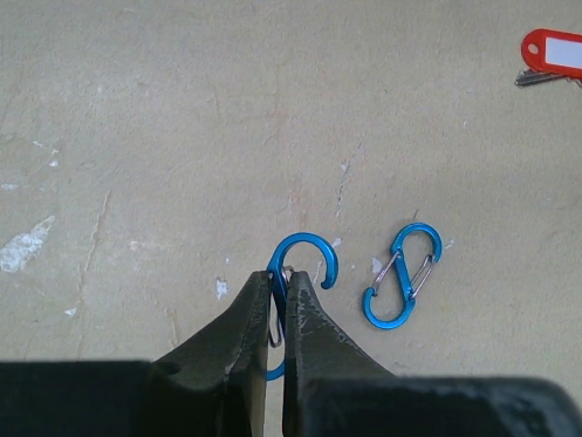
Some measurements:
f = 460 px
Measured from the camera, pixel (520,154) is 219 millimeters away.
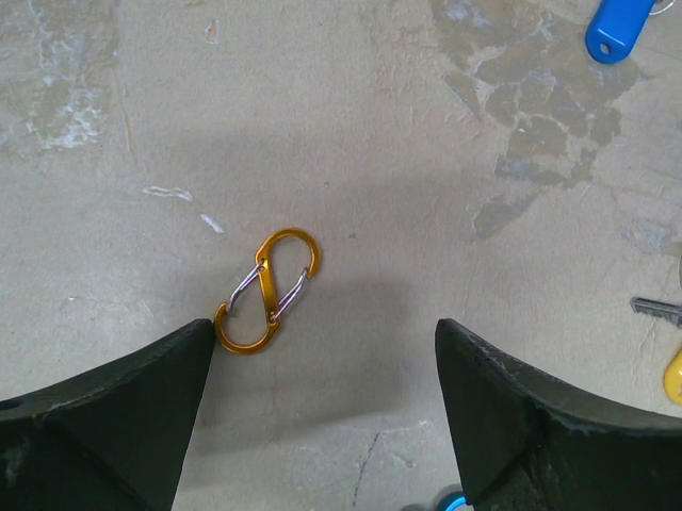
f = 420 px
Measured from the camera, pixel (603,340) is 185 millimeters away.
